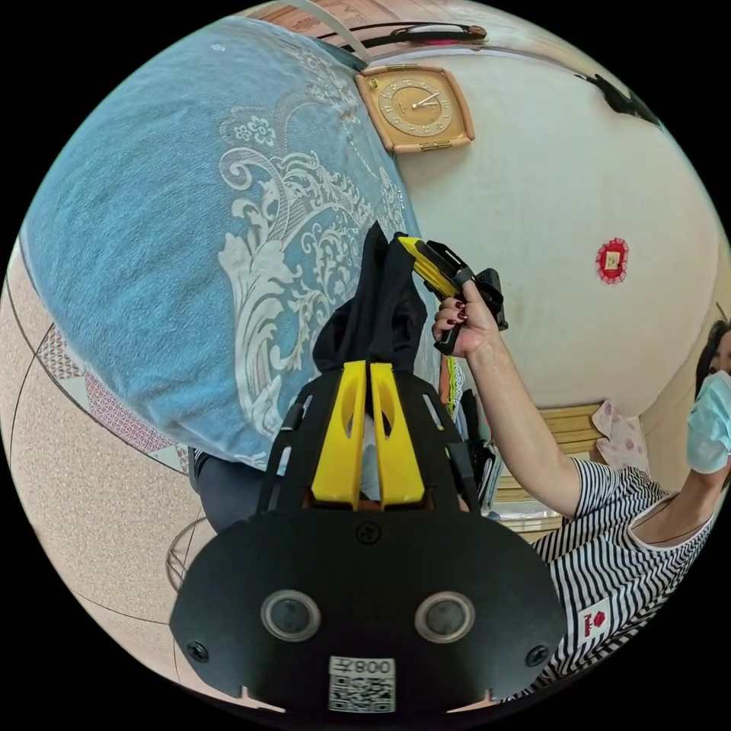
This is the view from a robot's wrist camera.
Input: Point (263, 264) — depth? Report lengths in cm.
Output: ~13.7 cm
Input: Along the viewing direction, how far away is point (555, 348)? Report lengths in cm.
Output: ~115.6 cm
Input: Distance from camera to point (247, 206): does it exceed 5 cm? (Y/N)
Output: Y
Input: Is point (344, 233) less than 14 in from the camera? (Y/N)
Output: Y
